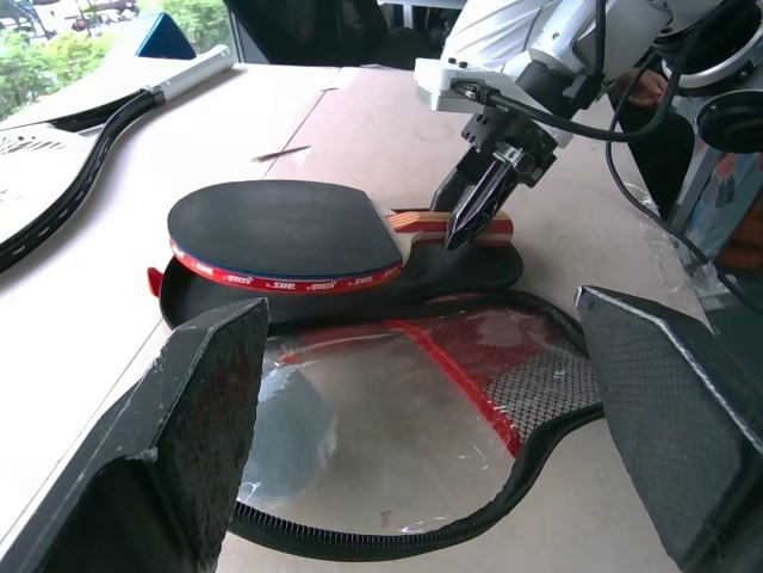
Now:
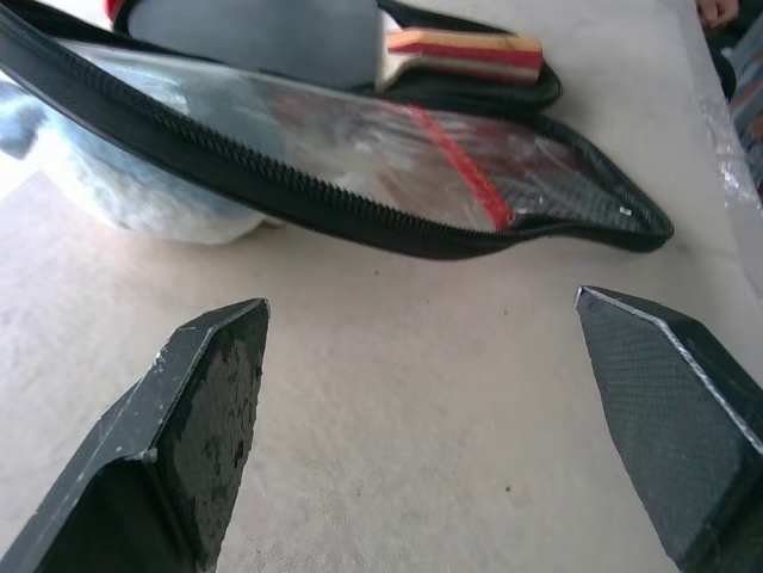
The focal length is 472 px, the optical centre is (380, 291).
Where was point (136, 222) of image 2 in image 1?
hidden
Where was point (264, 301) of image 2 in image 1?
on the gripper
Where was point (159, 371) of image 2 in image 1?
on the gripper
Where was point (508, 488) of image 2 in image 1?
out of view
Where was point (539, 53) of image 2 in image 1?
[503, 235]
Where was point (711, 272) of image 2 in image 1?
hidden
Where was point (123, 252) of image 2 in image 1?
hidden
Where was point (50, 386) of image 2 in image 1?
out of view
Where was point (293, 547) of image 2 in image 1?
out of view
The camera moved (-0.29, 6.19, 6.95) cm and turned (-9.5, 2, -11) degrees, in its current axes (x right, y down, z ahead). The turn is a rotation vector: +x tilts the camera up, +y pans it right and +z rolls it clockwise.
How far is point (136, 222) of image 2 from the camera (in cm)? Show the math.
Match in image 1: hidden, so can't triangulate
Estimated depth ≈ 17.1 cm
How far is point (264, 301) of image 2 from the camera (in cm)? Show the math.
Match in image 1: it moves with the camera, so can't triangulate
Estimated depth ≈ 10.0 cm
